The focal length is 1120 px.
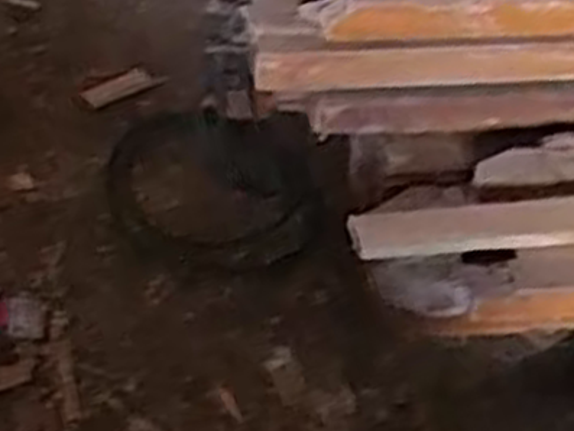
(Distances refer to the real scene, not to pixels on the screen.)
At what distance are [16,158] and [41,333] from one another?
0.820 ft

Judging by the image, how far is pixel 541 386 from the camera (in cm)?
108.8

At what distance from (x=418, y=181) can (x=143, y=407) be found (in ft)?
1.09

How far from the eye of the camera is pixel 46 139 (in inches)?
50.53

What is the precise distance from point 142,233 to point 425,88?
0.36m

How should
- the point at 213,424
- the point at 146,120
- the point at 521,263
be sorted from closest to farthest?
1. the point at 521,263
2. the point at 213,424
3. the point at 146,120

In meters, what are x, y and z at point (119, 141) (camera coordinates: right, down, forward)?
(-0.195, -0.087, 1.290)

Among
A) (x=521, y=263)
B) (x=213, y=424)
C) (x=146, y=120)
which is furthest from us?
(x=146, y=120)

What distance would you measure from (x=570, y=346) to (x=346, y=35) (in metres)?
0.40

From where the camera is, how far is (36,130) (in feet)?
4.25

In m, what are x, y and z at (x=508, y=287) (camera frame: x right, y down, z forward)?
(0.183, 0.059, 0.941)

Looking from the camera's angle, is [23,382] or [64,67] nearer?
[23,382]

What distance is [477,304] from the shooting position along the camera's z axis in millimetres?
951

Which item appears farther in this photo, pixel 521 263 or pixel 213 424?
pixel 213 424

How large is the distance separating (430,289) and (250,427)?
0.23m

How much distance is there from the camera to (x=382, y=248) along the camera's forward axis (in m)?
0.87

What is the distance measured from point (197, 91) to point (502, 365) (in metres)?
0.47

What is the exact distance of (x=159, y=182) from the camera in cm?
122.4

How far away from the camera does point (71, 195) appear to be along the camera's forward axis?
47.72 inches

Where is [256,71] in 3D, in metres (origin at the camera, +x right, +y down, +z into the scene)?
(-0.026, -0.124, 0.963)

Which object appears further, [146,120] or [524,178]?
[146,120]

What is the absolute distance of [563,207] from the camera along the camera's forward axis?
2.948 feet

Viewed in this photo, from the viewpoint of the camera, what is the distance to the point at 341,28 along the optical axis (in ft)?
3.08
